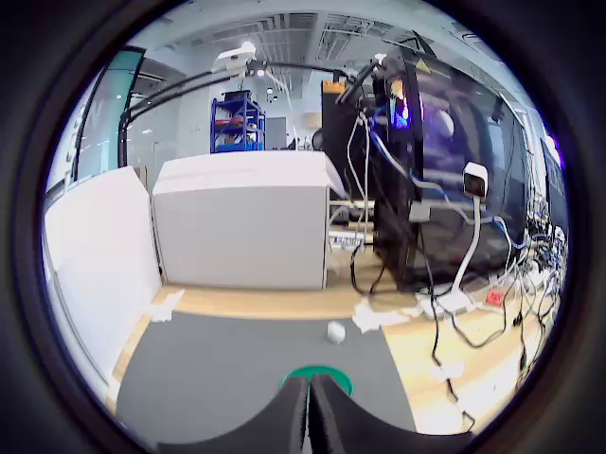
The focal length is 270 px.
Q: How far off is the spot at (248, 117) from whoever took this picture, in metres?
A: 3.818 metres
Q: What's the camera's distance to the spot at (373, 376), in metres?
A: 0.287 metres
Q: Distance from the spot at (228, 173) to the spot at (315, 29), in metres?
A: 3.378 metres
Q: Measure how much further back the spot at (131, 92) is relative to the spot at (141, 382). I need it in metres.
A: 1.474 metres
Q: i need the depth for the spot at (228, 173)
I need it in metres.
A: 0.455 metres
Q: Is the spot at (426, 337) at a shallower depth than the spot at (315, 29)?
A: yes
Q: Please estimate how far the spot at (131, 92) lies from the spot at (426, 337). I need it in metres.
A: 3.148 metres
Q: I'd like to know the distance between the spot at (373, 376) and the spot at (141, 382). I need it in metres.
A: 0.327 metres
